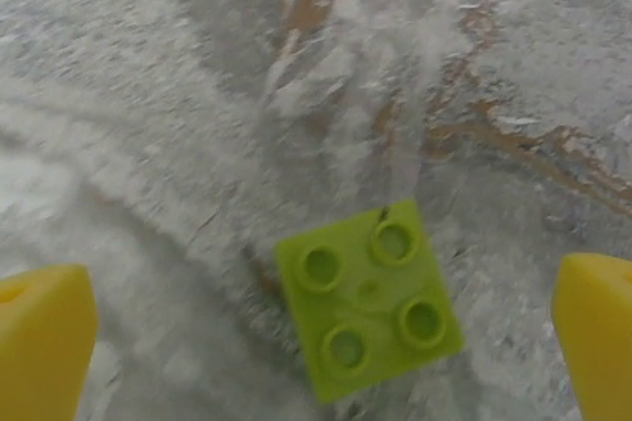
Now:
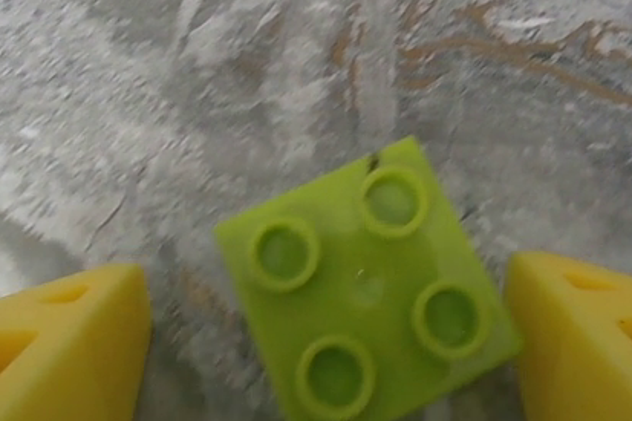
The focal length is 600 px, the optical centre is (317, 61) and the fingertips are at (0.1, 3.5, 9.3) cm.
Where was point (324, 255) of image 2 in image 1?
[347, 271]
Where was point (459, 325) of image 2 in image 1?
[427, 327]
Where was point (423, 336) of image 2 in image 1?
[404, 331]
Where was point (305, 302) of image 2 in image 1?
[332, 300]
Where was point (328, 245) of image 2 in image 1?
[350, 265]
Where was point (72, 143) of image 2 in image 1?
[184, 162]
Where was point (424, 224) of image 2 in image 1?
[413, 259]
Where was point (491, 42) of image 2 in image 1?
[491, 131]
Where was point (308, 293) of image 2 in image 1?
[335, 295]
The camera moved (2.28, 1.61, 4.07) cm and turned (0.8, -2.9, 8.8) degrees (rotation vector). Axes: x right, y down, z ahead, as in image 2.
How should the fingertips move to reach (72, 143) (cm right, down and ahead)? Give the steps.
Match in image 1: (184, 162)
Lens distortion: small
Without the rotation = (184, 162) rotated by (-0.8, 2.9, -8.8) degrees = (233, 186)
Shift in x = 233 - 72 = 161 px
Pixels from centre = 233 - 317 = -84 px
Depth = (focal length * move right - pixels from centre * move ahead) / shift = (600 * 2.28 - (-84) * 4.07) / 161 = (1368 - (-341.88)) / 161 = 1709.88 / 161 = 10.6 cm
Right of the camera = (x - centre x) * depth / focal length = (72 - 317) * 10.6 / 600 = -4.3 cm
Down from the camera = (y - centre y) * depth / focal length = (143 - 61) * 10.6 / 600 = 1.4 cm
Offset = (right, down, depth) - fingertips = (-4.3, 1.4, 10.6) - (0.1, 3.5, 9.3) = (-4.4, -2.1, 1.3) cm
Is that point where the fingertips would close? no
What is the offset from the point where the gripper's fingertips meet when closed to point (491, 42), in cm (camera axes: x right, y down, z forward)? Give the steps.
Match in image 1: (491, 131)
Lens distortion: small
Without the rotation = (491, 131) rotated by (-0.8, 2.9, -8.8) degrees = (534, 110)
Shift in y = 110 - 42 = 68 px
Pixels from centre = 110 - 61 = 49 px
Depth = (focal length * move down - pixels from centre * move ahead) / shift = (600 * 1.61 - 49 * 4.07) / 68 = (966 - 199.43) / 68 = 766.57 / 68 = 11.3 cm
Right of the camera = (x - centre x) * depth / focal length = (491 - 317) * 11.3 / 600 = 3.3 cm
Down from the camera = (y - centre y) * depth / focal length = (42 - 61) * 11.3 / 600 = -0.4 cm
Offset = (right, down, depth) - fingertips = (3.3, -0.4, 11.3) - (0.1, 3.5, 9.3) = (3.2, -3.9, 2.0) cm
Is that point where the fingertips would close? no
